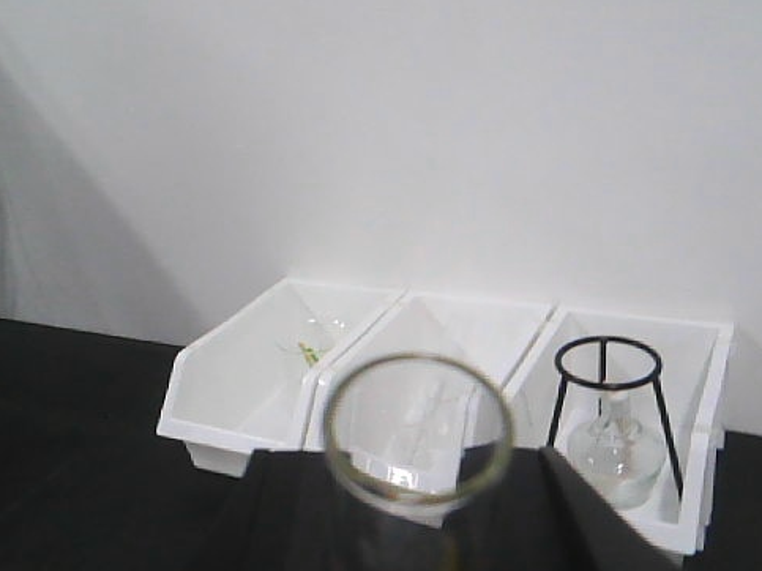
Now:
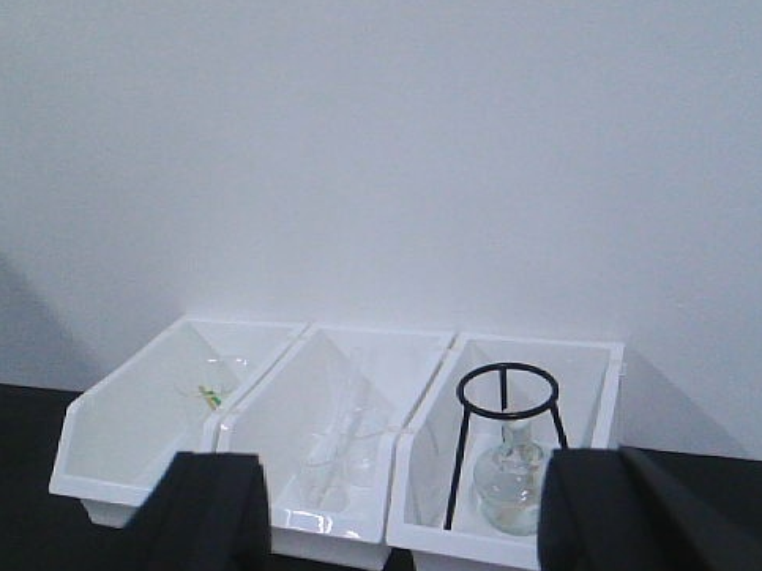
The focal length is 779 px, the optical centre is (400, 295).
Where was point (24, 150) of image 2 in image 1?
[145, 111]
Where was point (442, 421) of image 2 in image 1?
[537, 390]
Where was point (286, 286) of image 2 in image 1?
[386, 251]
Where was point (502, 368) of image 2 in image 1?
[602, 340]
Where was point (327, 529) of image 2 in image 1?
[416, 486]
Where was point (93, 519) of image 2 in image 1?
[196, 462]
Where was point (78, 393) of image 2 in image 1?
[184, 346]
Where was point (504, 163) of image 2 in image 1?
[615, 130]
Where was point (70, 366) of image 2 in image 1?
[177, 319]
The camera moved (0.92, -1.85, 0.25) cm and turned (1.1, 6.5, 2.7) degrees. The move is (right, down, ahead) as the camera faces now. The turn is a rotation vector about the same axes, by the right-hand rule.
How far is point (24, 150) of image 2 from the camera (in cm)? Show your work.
Match in image 1: (145, 111)
Lens distortion: small
Without the rotation = (145, 111) rotated by (-1.1, -6.5, -2.7) degrees = (36, 133)
Shift in y = 133 - 150 = -17 px
Pixels from centre = 133 - 295 = -162 px
Depth = (focal length · move down - pixels from centre · move ahead) / shift = (779 · (-1.85) - (-162) · 0.25) / (-17) = (-1441.15 - (-40.5)) / (-17) = -1400.65 / (-17) = 82.4 cm
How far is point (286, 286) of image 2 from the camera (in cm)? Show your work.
Match in image 1: (386, 251)
Lens distortion: small
Without the rotation = (386, 251) rotated by (-1.1, -6.5, -2.7) degrees = (295, 268)
Shift in y = 268 - 286 = -18 px
Pixels from centre = 268 - 295 = -27 px
Depth = (focal length · move down - pixels from centre · move ahead) / shift = (779 · (-1.85) - (-27) · 0.25) / (-18) = (-1441.15 - (-6.75)) / (-18) = -1434.4 / (-18) = 79.7 cm
